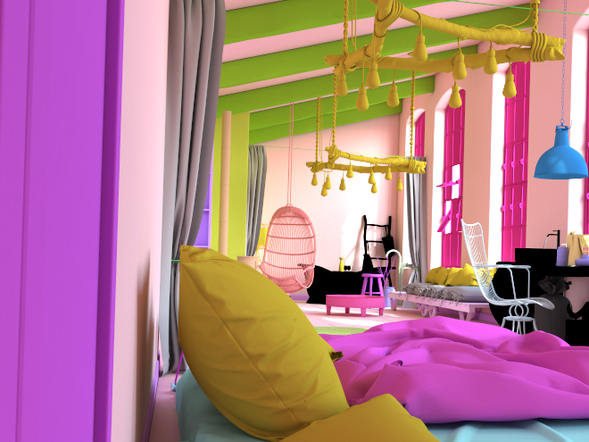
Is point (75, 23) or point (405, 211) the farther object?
point (405, 211)

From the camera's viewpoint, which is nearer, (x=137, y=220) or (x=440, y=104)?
(x=137, y=220)

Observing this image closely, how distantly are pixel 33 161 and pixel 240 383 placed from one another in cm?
187

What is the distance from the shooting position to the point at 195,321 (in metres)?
2.32

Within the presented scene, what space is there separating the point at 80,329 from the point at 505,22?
9.70 m

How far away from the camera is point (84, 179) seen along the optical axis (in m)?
1.07

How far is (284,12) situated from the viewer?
24.5ft

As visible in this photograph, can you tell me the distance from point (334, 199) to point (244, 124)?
13.0 feet

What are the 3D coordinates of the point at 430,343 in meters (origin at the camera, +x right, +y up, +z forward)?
(0.59, -0.53, 3.39)

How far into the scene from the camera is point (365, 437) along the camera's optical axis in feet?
6.94

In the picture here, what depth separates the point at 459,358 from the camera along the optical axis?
3.19m

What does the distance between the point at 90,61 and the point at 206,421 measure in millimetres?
1799

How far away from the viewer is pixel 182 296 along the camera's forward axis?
2301 millimetres

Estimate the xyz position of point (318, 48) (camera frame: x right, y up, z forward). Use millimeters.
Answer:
(285, 2061, 9574)

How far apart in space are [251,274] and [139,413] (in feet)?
2.07

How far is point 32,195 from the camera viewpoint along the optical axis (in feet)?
1.87

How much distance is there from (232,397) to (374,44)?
370 cm

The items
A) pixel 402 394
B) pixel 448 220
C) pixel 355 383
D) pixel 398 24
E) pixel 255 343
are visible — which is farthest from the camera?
pixel 448 220

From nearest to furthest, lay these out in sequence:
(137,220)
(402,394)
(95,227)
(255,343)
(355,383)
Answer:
1. (95,227)
2. (137,220)
3. (255,343)
4. (402,394)
5. (355,383)

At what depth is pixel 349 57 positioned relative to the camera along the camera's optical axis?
6.36 meters

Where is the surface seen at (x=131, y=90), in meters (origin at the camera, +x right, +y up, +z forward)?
(-0.36, 0.28, 1.75)

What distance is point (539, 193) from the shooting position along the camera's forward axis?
9.72 meters

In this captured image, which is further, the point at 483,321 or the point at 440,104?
the point at 440,104
